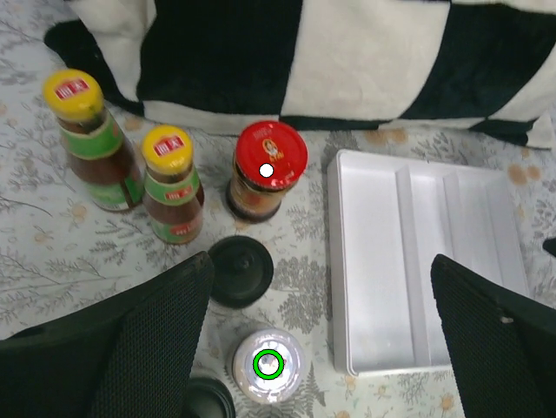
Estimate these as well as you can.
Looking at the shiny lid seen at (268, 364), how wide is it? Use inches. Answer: about 2.3 inches
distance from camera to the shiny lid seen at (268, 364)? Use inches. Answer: about 12.5 inches
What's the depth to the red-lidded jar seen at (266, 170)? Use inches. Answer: about 12.9 inches
